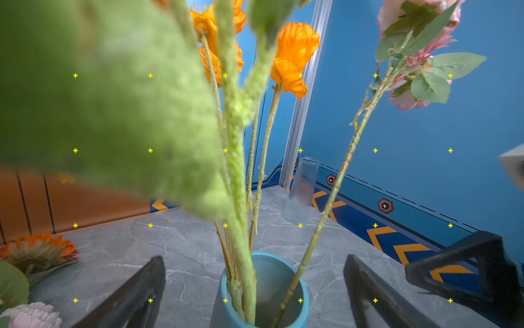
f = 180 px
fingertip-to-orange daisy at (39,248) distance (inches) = 17.3
